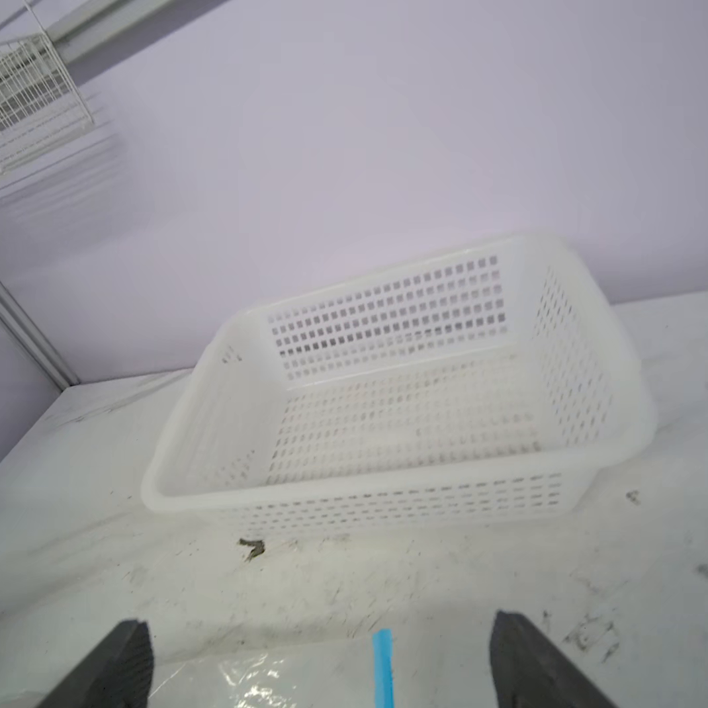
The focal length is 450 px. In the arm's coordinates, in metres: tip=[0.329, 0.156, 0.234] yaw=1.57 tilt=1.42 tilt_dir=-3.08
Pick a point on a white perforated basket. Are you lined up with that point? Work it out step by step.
White perforated basket: pixel (375, 491)
Where the gripper would land, going straight down: below the picture
Error right in the picture: about -0.006 m
Error up in the picture: about 0.139 m
Picture right, in the arm's axes = (cos(yaw), sin(yaw)) = (cos(1.57), sin(1.57)) = (0.001, 1.000)
Picture up, in the arm's axes = (-sin(yaw), cos(yaw)) = (-1.000, 0.001)
Move = error right * picture right + error up * picture up = -0.006 * (0.001, 1.000) + 0.139 * (-1.000, 0.001) = (-0.139, -0.006) m
New position = tip + move = (0.329, 0.156) + (-0.139, -0.006) = (0.190, 0.150) m
Distance to move = sqrt((-0.139)^2 + (-0.006)^2) = 0.139 m
Lined up (within 0.02 m)? 0.139 >= 0.02, so no
